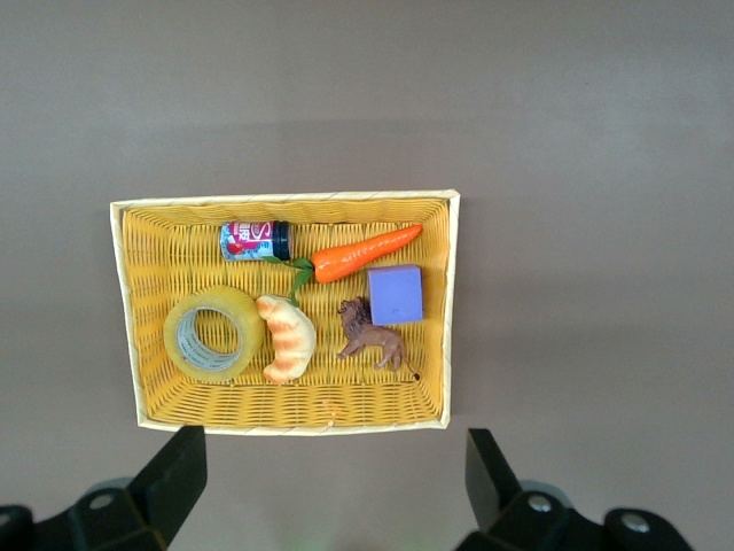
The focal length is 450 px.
(1) Would the spot at pixel <189, 440> be more than 110 mm from the camera in this shot?
Solution: Yes
(2) Say whether the spot at pixel <256, 177> is located less than 300 mm from the camera that shot this.
Solution: No
(3) Depth estimate for the spot at pixel <287, 333>, please. Tell me briefly.
Solution: About 542 mm from the camera.
(4) distance from camera to the spot at pixel <492, 106>? Tell me briefly.
Solution: 539 mm or so.
(5) Camera-to-spot at pixel <467, 118> range? Answer in a sentence.
Solution: The spot at pixel <467, 118> sits about 541 mm away.
